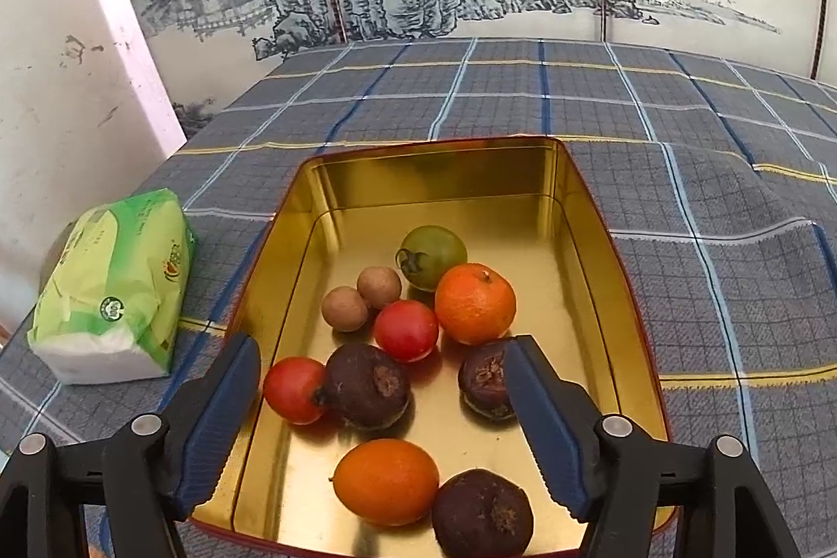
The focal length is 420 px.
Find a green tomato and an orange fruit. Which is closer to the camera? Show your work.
Green tomato: at (432, 255), depth ≈ 22.1 cm
Orange fruit: at (387, 481), depth ≈ 13.3 cm
Compare the depths: 13.3 < 22.1
Closer to the camera: orange fruit
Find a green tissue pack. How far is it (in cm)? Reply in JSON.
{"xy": [117, 285], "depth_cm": 21.7}
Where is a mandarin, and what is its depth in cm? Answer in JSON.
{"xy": [475, 304], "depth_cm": 18.9}
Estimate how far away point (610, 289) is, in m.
0.180
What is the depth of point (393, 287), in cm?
22.6
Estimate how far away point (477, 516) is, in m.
0.117
